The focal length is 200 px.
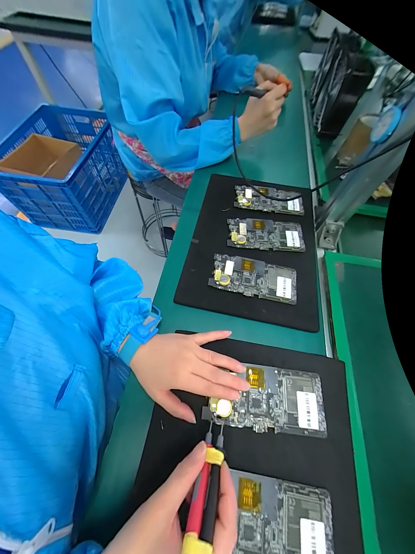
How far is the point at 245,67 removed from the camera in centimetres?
63.2

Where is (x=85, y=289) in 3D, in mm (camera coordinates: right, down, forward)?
(-157, 16, 258)

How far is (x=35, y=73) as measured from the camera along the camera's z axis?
1226 mm

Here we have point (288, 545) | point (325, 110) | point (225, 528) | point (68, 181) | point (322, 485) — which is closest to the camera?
point (225, 528)

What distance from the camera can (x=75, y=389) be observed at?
0.678ft

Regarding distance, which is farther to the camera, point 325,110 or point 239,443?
point 325,110

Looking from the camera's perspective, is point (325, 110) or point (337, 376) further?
point (325, 110)

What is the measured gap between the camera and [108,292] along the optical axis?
31.8cm

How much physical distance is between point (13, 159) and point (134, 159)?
1.190 metres

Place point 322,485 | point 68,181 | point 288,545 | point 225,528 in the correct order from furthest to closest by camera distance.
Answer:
point 68,181 → point 322,485 → point 288,545 → point 225,528

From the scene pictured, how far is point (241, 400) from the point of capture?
10.21 inches

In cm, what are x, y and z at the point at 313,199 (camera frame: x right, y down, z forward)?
(24.7, -18.1, 46.6)

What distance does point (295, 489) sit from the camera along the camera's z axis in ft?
0.734

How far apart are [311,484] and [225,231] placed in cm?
38.5

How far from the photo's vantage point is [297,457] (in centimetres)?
23.9

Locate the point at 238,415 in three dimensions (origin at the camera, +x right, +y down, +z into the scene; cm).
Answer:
(3.8, 17.4, 25.2)

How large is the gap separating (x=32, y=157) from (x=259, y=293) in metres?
1.684

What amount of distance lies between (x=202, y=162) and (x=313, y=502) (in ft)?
2.063

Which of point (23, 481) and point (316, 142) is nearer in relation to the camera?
point (23, 481)

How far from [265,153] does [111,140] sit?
50.89 inches

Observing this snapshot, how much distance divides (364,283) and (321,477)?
311mm

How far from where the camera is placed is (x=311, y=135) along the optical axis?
1.872ft

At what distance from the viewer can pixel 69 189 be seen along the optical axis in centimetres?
99.5
